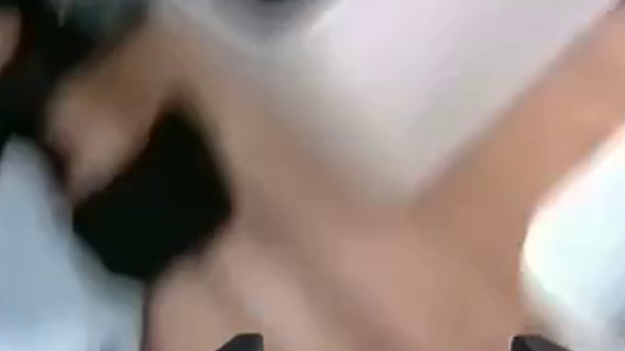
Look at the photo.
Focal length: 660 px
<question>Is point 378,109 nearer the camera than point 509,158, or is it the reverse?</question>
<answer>point 378,109</answer>
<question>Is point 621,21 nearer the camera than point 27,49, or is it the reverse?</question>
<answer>point 621,21</answer>
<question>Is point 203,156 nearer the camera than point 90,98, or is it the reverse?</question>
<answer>point 203,156</answer>
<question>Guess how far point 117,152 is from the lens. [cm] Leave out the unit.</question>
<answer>61.0</answer>
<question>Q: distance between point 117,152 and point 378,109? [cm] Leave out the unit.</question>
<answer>32.1</answer>
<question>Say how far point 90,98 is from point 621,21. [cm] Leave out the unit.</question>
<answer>46.9</answer>
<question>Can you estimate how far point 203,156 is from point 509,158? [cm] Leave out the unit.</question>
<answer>24.4</answer>
